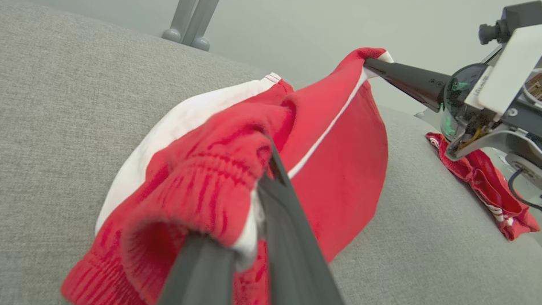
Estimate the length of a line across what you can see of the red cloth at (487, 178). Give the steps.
Real span ≈ 4.5 cm
Opposite edges: (474, 190), (497, 170)
Span in the image = √((497 − 474)² + (190 − 170)²) = 30 px
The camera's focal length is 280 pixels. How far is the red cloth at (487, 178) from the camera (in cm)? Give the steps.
Depth = focal length × real span ÷ span in the image = 280 × 4.5 ÷ 30 = 42.0 cm
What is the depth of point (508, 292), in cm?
29.6
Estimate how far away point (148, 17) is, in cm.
58.7
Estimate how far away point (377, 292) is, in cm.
20.4
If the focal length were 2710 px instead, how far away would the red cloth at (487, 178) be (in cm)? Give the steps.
Depth = focal length × real span ÷ span in the image = 2710 × 4.5 ÷ 30 = 406.5 cm
